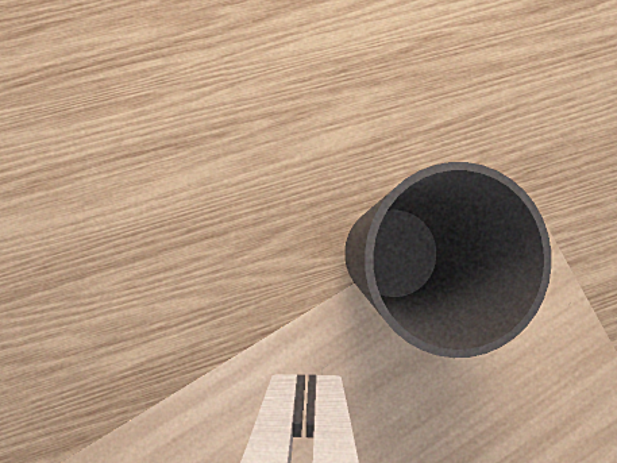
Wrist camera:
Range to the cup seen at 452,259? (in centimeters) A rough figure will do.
The cup seen at 452,259 sits about 30 centimeters away.
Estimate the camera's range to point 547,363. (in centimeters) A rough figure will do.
Point 547,363 sits about 32 centimeters away.
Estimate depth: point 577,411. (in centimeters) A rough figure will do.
About 33 centimeters from the camera.
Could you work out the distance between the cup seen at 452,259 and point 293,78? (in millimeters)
roughly 117 millimeters
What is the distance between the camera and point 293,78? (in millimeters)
310 millimeters.
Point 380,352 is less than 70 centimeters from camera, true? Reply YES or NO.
YES
